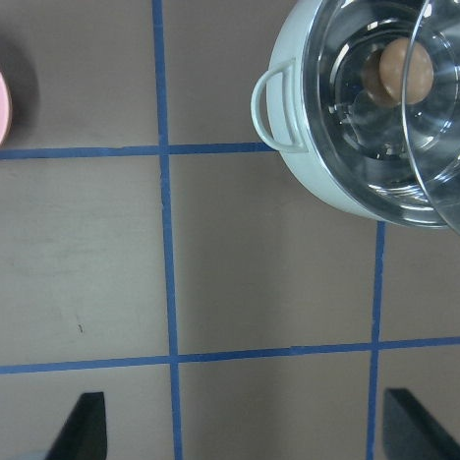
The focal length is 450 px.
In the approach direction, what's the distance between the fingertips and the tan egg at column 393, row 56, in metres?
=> Looks like 0.263 m.
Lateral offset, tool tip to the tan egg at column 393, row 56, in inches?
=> My estimate is 6.1 in to the right.
